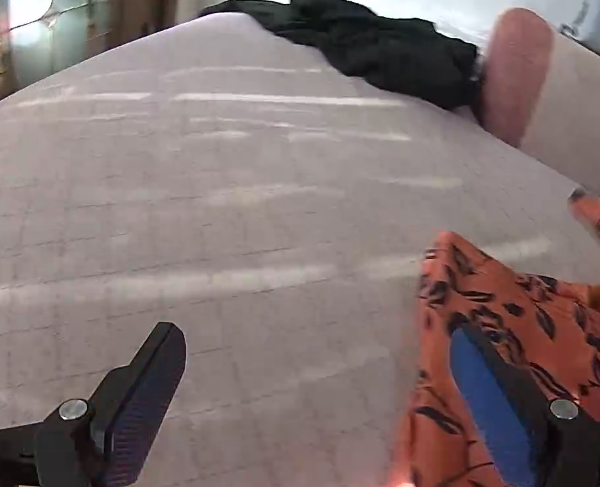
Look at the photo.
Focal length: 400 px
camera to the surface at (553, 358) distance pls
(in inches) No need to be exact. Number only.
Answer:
10
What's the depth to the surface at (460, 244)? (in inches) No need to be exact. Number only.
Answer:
12
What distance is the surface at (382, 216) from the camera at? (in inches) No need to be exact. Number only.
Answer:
14
